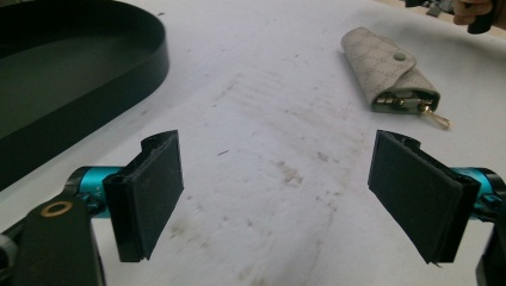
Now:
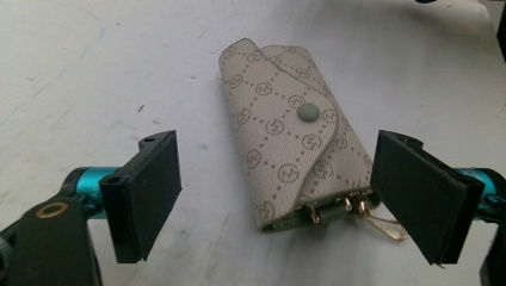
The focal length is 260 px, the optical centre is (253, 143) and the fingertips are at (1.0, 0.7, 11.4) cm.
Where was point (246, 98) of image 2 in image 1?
[363, 50]
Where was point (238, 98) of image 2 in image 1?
[358, 51]
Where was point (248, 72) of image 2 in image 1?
[364, 40]
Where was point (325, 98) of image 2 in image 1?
[408, 54]
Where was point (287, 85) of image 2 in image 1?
[386, 46]
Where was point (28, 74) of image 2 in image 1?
[234, 34]
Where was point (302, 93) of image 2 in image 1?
[395, 50]
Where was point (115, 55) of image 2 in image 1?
[277, 32]
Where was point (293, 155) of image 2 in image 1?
[392, 69]
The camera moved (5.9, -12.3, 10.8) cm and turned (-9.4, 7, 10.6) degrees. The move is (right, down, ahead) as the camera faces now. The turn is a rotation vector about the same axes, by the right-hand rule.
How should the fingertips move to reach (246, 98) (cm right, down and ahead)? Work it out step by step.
In image 1: (363, 50)
Lens distortion: small
Corrected for the turn = (363, 50) rotated by (9.4, -7, -10.6) degrees = (311, -14)
Parallax in y = -14 - 98 = -112 px
Pixels from centre = -14 - 143 = -157 px
Depth = (focal length * move down - pixels from centre * move ahead) / parallax = (260 * (-12.3) - (-157) * 10.8) / (-112) = (-3198 - (-1695.6)) / (-112) = -1502.4 / (-112) = 13.4 cm
Right of the camera = (x - centre x) * depth / focal length = (246 - 253) * 13.4 / 260 = -0.4 cm
Down from the camera = (y - centre y) * depth / focal length = (98 - 143) * 13.4 / 260 = -2.3 cm
From the fingertips = (right, down, depth) - fingertips = (-0.4, -2.3, 13.4) - (1.0, 0.7, 11.4) = (-1.4, -3.0, 2.0) cm
Between the fingers? no
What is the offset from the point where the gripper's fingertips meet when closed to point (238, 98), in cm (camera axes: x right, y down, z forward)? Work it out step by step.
In image 1: (358, 51)
Lens distortion: small
Corrected for the turn = (358, 51) rotated by (9.4, -7, -10.6) degrees = (306, -12)
Parallax in y = -12 - 98 = -110 px
Pixels from centre = -12 - 143 = -155 px
Depth = (focal length * move down - pixels from centre * move ahead) / parallax = (260 * (-12.3) - (-155) * 10.8) / (-110) = (-3198 - (-1674)) / (-110) = -1524 / (-110) = 13.9 cm
Right of the camera = (x - centre x) * depth / focal length = (238 - 253) * 13.9 / 260 = -0.8 cm
Down from the camera = (y - centre y) * depth / focal length = (98 - 143) * 13.9 / 260 = -2.4 cm
From the fingertips = (right, down, depth) - fingertips = (-0.8, -2.4, 13.9) - (1.0, 0.7, 11.4) = (-1.8, -3.1, 2.5) cm
Between the fingers? no
